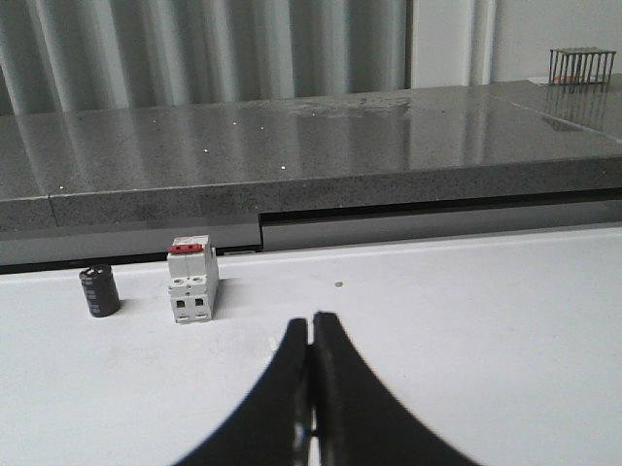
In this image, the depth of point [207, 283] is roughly 457 millimeters.
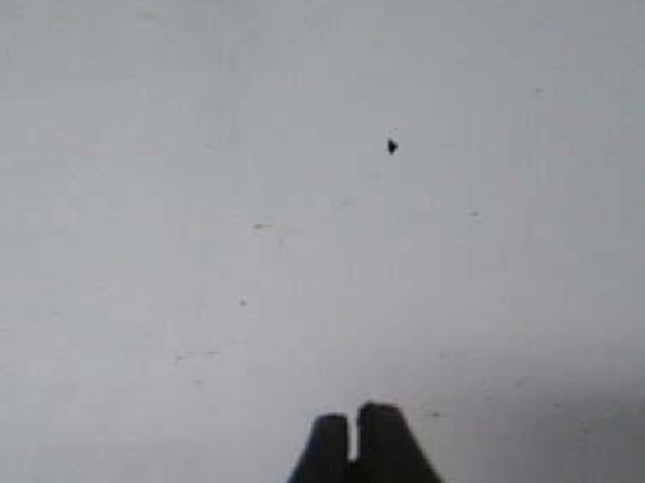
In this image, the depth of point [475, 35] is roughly 334 millimeters.
